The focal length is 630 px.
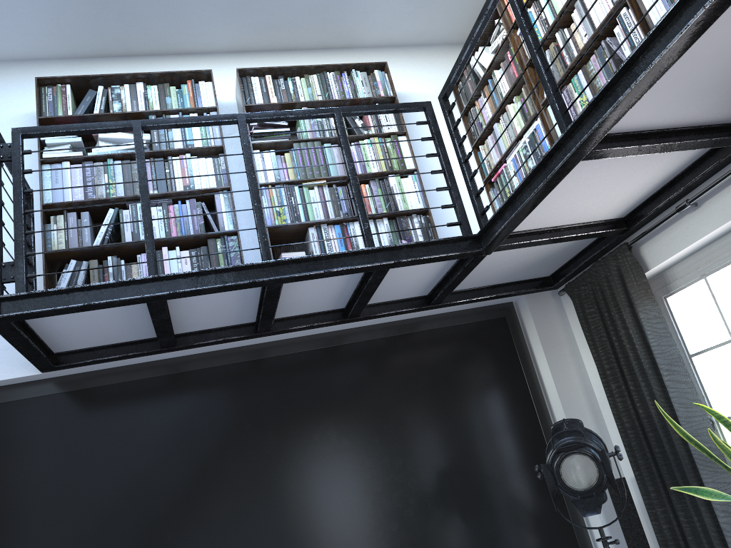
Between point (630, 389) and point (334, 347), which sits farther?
point (334, 347)

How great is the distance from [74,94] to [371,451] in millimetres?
2857

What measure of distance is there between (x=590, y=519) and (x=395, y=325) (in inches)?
64.4

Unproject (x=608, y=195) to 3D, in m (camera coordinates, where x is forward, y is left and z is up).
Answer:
(3.06, -1.18, 0.26)

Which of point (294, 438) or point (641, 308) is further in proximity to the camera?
point (294, 438)

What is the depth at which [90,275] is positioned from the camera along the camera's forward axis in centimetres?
340

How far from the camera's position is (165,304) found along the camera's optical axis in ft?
9.46

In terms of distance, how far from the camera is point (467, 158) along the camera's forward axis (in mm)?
3257

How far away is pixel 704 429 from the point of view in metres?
3.08

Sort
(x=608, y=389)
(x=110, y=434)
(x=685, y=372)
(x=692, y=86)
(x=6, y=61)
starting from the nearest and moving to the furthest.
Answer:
(x=692, y=86)
(x=685, y=372)
(x=110, y=434)
(x=608, y=389)
(x=6, y=61)

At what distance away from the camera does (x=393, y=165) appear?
4.07 meters

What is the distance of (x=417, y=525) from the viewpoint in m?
3.58

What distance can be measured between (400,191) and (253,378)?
1.45 metres

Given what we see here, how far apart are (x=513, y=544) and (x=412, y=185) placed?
7.27ft

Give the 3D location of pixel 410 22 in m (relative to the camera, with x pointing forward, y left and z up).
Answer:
(4.64, -0.33, 1.66)

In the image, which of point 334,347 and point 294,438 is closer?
point 294,438

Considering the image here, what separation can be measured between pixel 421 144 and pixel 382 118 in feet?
1.44

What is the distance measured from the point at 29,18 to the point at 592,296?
12.4ft

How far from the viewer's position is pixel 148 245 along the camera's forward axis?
9.29 feet

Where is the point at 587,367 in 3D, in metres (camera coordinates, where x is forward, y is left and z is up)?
(4.05, -1.42, -0.76)

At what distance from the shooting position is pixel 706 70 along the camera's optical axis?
2171mm

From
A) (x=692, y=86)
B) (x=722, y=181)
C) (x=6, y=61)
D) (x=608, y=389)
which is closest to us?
(x=692, y=86)

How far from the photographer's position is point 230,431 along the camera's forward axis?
11.7 feet
